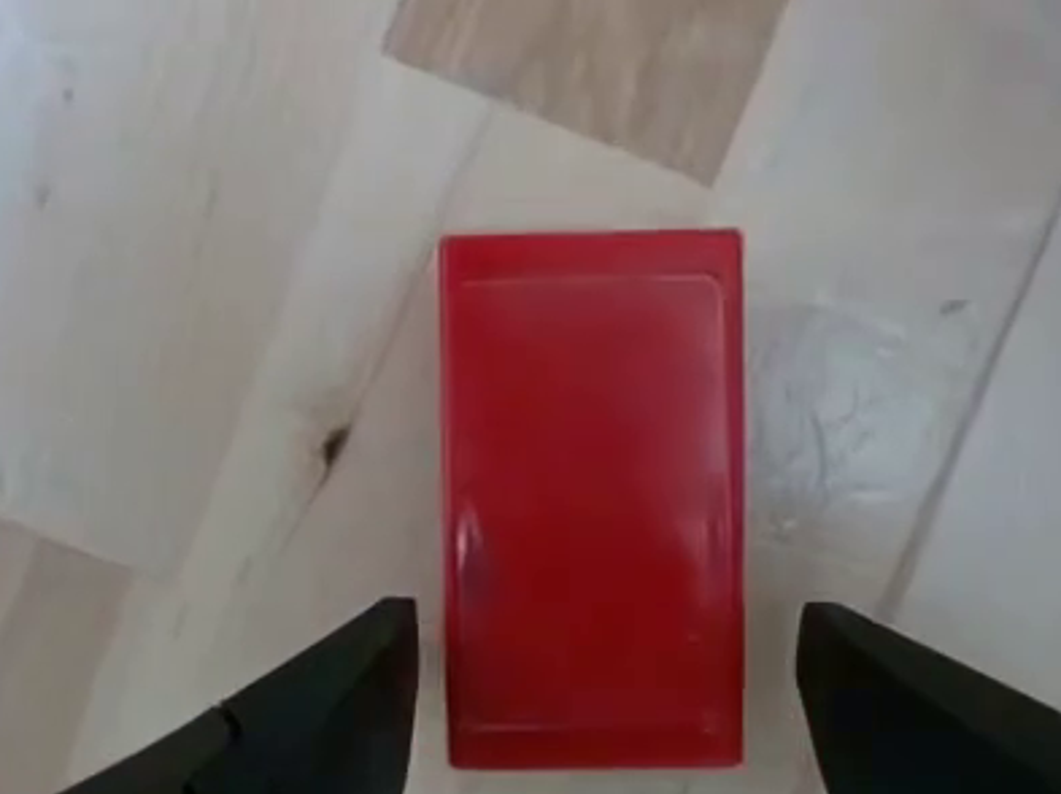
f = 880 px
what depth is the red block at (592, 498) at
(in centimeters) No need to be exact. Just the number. 10
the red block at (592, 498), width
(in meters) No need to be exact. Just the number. 0.03
